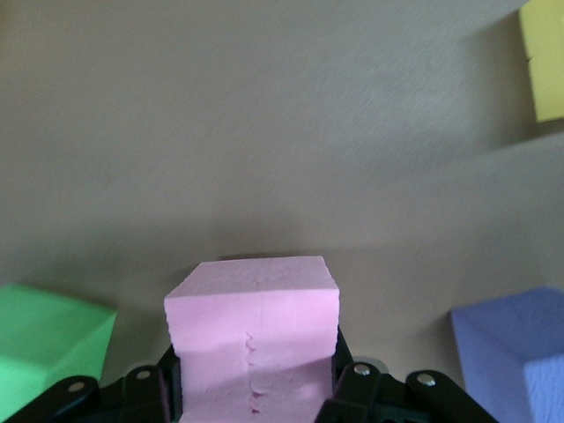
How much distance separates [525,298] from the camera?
19.4 cm

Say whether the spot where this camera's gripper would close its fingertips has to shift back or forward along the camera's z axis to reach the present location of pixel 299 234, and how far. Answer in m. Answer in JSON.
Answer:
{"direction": "forward", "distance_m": 0.029}

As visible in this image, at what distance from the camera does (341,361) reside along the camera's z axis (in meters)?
0.121

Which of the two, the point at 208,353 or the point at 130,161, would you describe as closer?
the point at 208,353

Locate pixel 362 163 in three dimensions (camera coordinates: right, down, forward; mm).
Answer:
(44, -27, 189)

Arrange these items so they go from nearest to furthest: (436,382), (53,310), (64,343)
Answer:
(436,382)
(64,343)
(53,310)

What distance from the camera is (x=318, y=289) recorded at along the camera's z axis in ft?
0.393

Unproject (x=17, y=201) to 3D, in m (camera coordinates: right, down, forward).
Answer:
(-0.147, -0.006, 0.186)

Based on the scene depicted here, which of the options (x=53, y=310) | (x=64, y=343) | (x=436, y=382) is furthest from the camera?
(x=53, y=310)

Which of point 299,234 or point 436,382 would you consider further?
point 299,234

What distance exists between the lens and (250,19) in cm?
18.0

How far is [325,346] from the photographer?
122 millimetres

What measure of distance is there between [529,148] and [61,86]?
0.851ft

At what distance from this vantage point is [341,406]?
0.088 metres

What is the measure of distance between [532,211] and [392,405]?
0.511 ft

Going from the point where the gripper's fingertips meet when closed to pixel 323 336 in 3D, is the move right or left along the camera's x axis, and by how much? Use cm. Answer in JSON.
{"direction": "right", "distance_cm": 2.5}

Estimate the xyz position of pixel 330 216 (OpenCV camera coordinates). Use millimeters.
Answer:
(26, 2, 192)

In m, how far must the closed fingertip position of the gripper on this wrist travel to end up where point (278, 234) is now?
0.056

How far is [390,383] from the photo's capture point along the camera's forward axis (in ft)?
0.369

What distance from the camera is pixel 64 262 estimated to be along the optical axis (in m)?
0.189

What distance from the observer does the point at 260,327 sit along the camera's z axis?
0.120 m

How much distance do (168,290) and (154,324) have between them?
0.071ft

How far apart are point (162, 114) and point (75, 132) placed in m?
0.048

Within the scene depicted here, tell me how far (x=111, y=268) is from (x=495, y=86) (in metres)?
0.235

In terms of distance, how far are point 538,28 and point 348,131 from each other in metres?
0.108

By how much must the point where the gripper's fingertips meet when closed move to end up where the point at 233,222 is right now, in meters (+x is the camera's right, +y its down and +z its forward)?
(-0.017, -0.054, 0.027)
